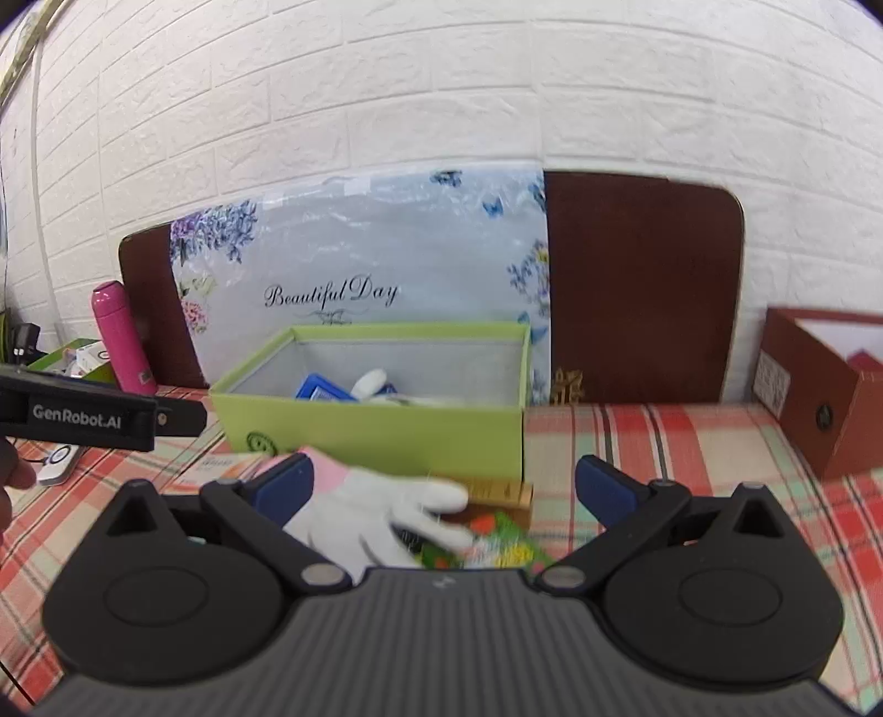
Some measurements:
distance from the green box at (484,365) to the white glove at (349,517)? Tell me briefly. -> About 23.4 centimetres.
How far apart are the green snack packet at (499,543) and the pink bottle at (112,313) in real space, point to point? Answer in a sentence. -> It comes to 61.3 centimetres.
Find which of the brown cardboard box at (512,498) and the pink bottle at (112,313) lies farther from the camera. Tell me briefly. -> The pink bottle, I'd say.
